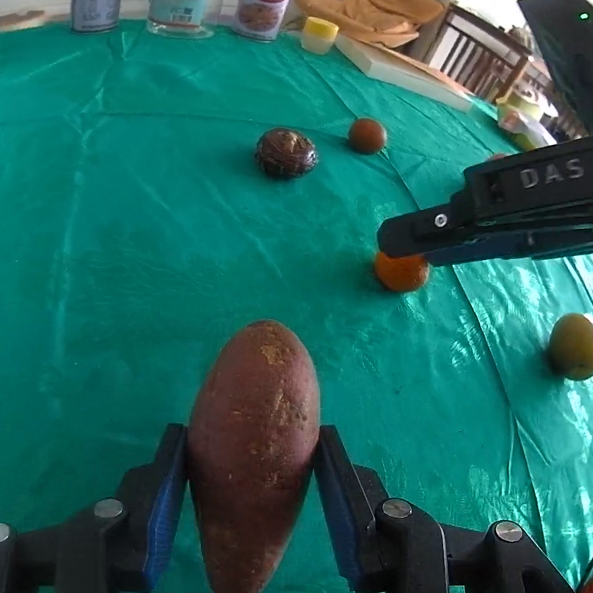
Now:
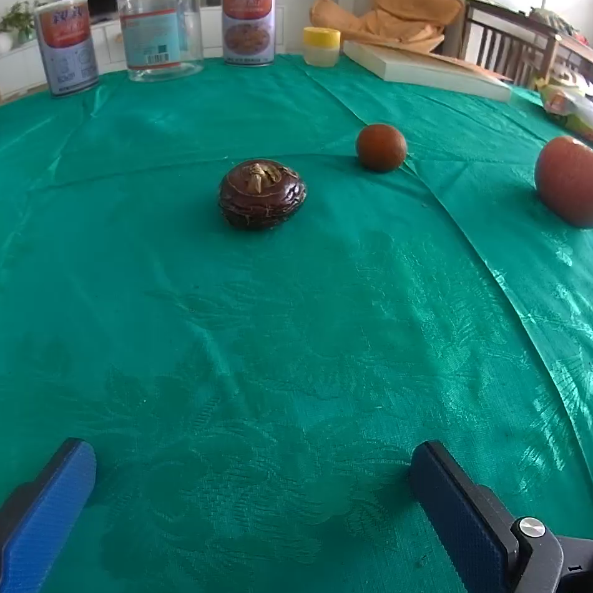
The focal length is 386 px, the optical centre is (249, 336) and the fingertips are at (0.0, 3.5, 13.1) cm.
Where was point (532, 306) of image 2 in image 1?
[462, 262]
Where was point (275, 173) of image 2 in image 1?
[302, 142]
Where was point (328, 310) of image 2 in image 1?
[334, 237]
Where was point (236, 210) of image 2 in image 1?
[274, 161]
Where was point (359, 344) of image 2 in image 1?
[354, 260]
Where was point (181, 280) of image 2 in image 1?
[233, 202]
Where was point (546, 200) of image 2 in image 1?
[480, 195]
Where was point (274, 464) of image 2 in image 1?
[310, 321]
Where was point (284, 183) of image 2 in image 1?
[308, 149]
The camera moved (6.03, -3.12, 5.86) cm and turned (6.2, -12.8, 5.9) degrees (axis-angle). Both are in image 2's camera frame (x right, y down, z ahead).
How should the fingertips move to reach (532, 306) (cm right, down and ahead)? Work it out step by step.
Same point in image 1: (462, 262)
Lens distortion: too large to triangulate
Estimated depth ≈ 14.6 cm
Right of the camera ≈ 13.4 cm
Down from the camera ≈ -1.4 cm
Offset = (right, down, depth) - fingertips = (13.4, -1.4, 14.6) - (0.0, 3.5, 13.1) = (13.4, -4.9, 1.5) cm
Between the fingers? no
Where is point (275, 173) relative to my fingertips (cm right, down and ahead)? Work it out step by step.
Same point in image 1: (302, 142)
Lens distortion: large, but it has little effect on this depth
With the camera's turn undone = (302, 142) rotated by (-6.2, 12.8, -5.9) degrees = (370, 175)
Parallax in x = 370 - 275 = 95 px
Pixels from centre = 370 - 249 = 121 px
Depth = (focal length * move right - pixels from centre * move ahead) / parallax = (386 * 6.03 - 121 * 5.86) / 95 = (2327.58 - 709.06) / 95 = 1618.52 / 95 = 17.0 cm
Right of the camera ≈ 1.3 cm
Down from the camera ≈ -7.7 cm
Offset = (right, down, depth) - fingertips = (1.3, -7.7, 17.0) - (0.0, 3.5, 13.1) = (1.3, -11.2, 3.9) cm
Between the fingers? no
